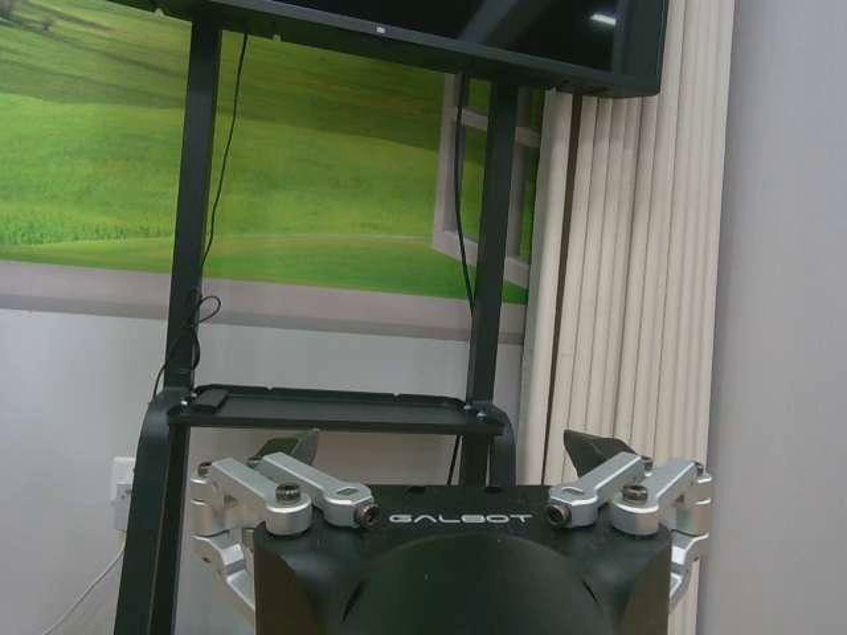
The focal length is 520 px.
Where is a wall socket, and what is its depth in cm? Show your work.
Position in the image: (122, 463)
Opposite edges: (117, 529), (124, 457)
Apparent span = √((124 − 117)² + (529 − 457)²) = 72 px
True span ≈ 13.0 cm
Depth = focal length × true span ÷ apparent span = 520 × 13.0 ÷ 72 = 93.9 cm
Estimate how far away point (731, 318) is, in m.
1.012
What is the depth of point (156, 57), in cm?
92.9
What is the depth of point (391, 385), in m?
1.044
